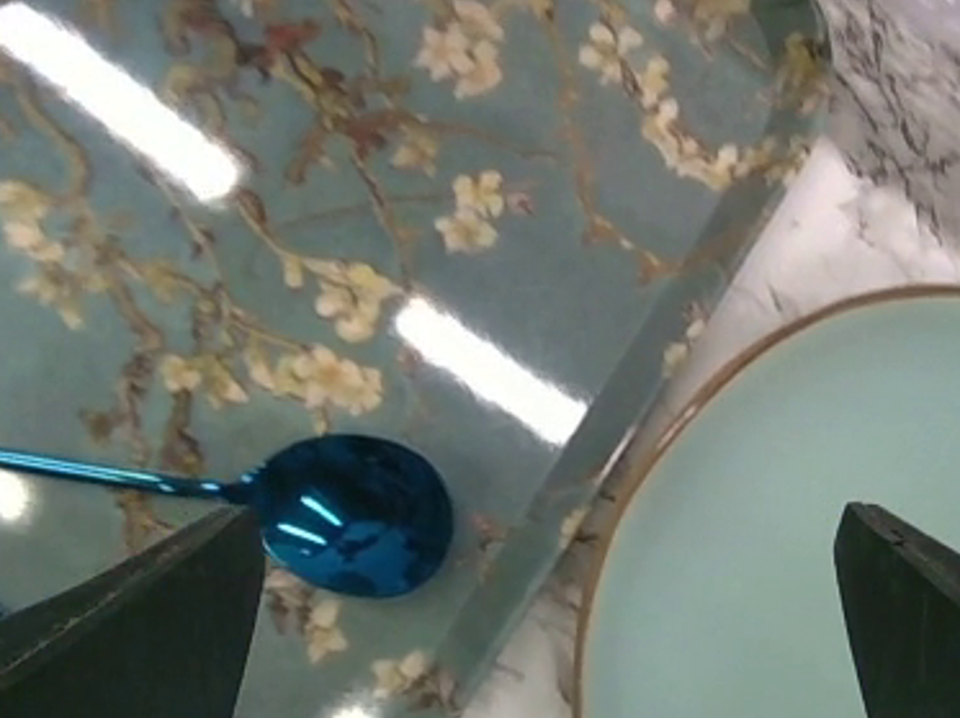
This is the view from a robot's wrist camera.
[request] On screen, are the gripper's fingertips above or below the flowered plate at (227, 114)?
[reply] Below
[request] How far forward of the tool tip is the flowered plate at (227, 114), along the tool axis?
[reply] 14.1 centimetres
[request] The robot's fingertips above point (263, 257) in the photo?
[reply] No
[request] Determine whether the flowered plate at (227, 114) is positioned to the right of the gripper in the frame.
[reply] No
